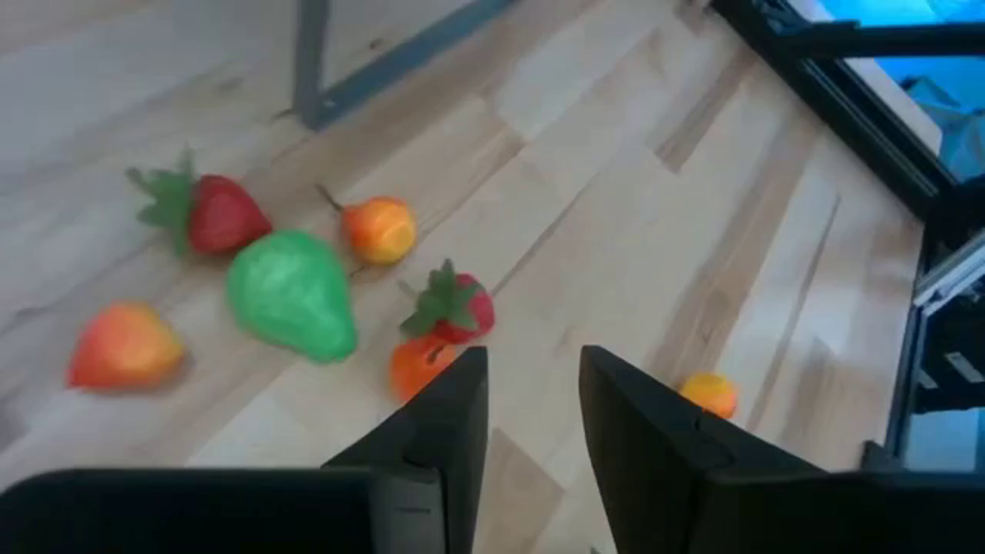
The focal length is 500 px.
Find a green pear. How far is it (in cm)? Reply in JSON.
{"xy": [288, 283], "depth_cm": 19.8}
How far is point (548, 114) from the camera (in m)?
0.32
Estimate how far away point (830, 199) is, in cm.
42.4
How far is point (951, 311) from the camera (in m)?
0.51
